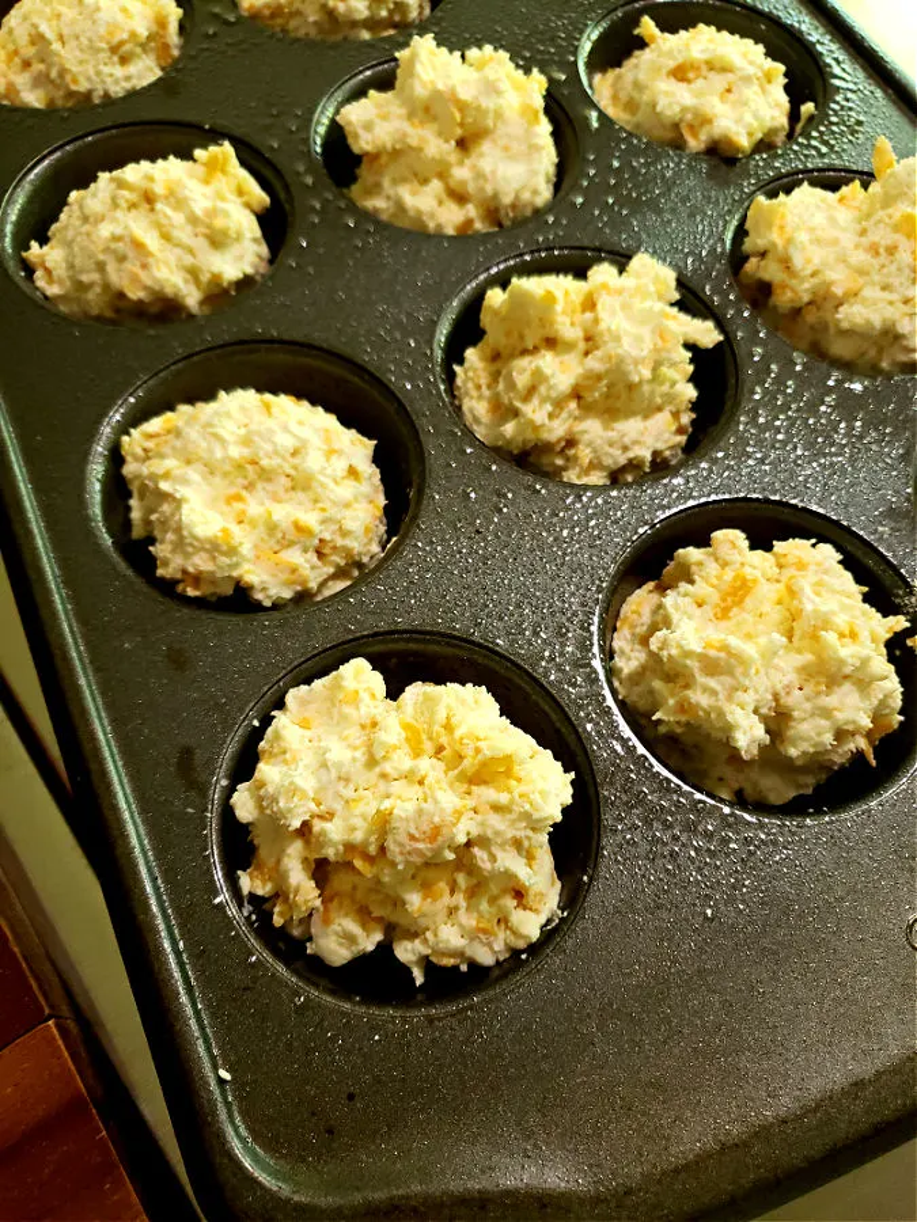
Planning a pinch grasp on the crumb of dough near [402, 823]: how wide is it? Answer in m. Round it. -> 0.06 m
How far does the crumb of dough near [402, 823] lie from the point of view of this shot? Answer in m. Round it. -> 0.26 m
